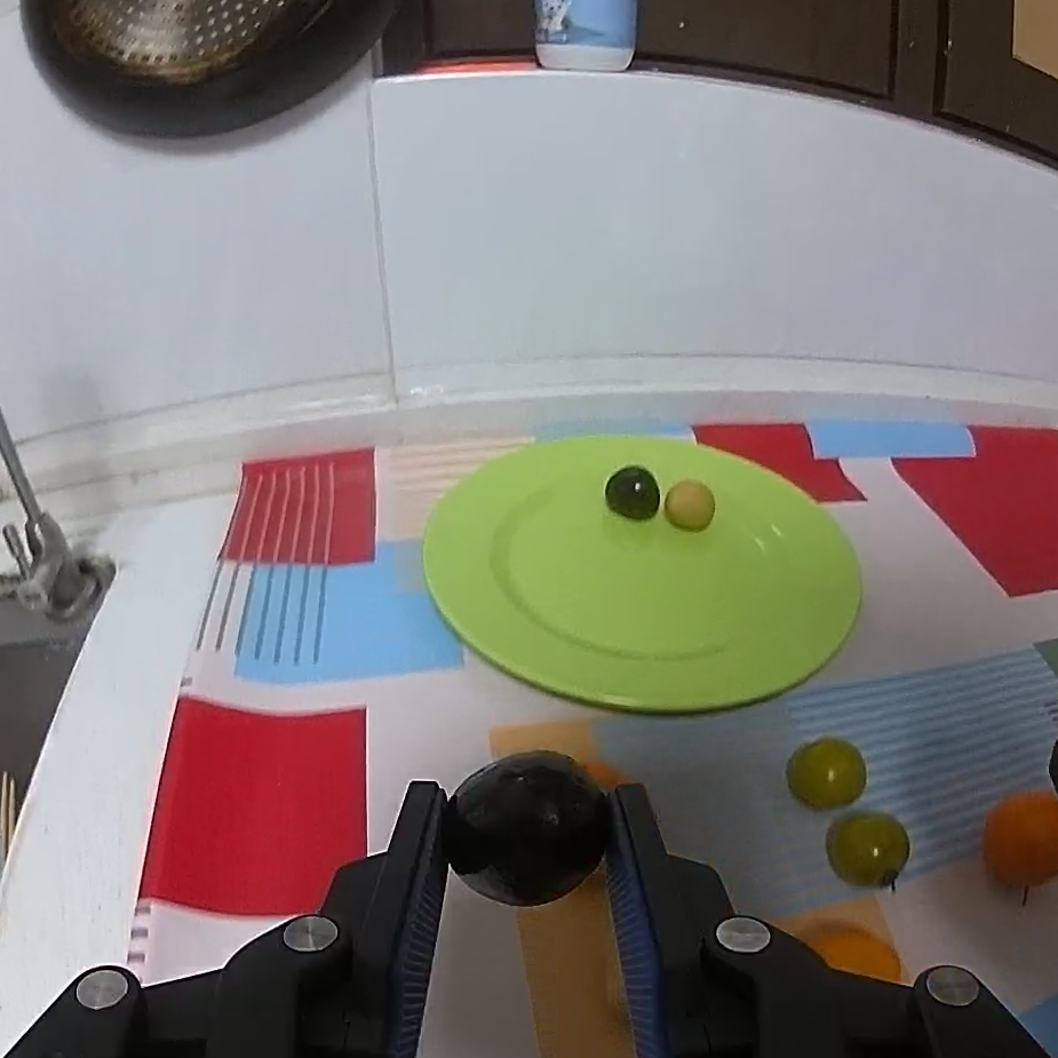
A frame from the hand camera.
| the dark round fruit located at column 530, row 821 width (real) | 0.027 m |
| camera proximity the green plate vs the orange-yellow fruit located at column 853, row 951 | The orange-yellow fruit |
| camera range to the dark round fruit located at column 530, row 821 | 0.104 m |
